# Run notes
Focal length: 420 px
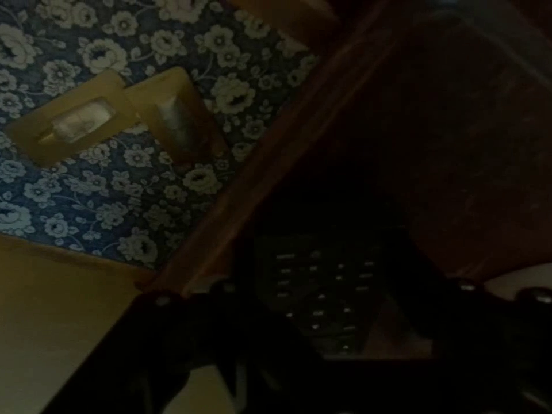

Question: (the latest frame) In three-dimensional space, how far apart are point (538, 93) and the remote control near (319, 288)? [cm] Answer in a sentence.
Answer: That's roughly 10.2 centimeters.

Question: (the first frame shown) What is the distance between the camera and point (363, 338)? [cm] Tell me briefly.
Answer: Looks like 19.1 centimeters.

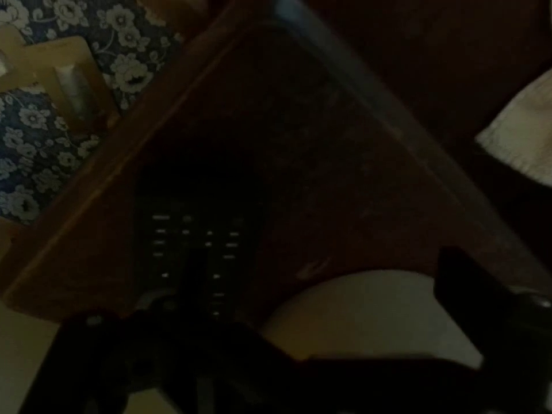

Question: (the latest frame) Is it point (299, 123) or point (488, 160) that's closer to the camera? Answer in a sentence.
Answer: Point (299, 123) is nearer.

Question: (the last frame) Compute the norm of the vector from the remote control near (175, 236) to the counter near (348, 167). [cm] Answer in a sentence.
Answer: They're about 8.7 centimeters apart.

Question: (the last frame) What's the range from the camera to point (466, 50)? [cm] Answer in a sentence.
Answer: It's roughly 30.5 centimeters from the lens.

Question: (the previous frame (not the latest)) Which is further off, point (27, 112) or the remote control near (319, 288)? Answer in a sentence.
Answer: Point (27, 112) is more distant.

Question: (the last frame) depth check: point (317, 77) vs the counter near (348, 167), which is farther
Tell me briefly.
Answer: The counter near (348, 167).

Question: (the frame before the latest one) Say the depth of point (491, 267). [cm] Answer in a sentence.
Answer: It's about 23.2 centimeters away.

